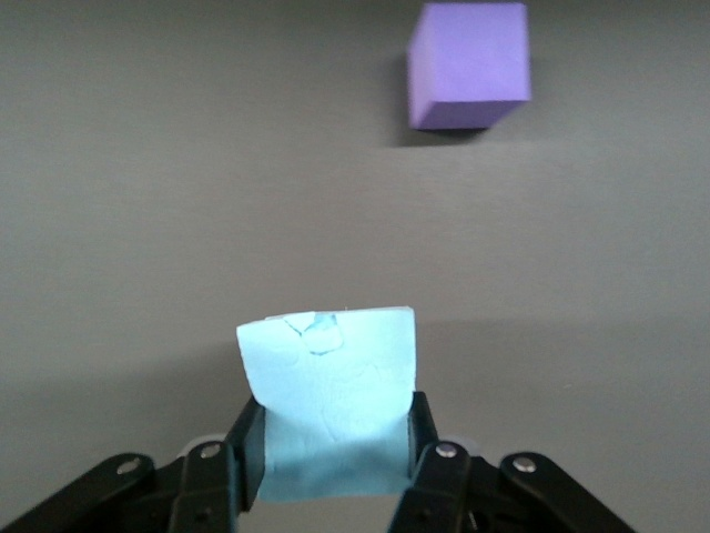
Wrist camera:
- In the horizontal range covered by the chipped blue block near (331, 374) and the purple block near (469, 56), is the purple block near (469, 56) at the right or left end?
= right
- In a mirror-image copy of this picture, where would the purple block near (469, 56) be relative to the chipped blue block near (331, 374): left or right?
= left
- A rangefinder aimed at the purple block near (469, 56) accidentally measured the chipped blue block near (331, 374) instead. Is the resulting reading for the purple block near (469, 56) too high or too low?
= too low
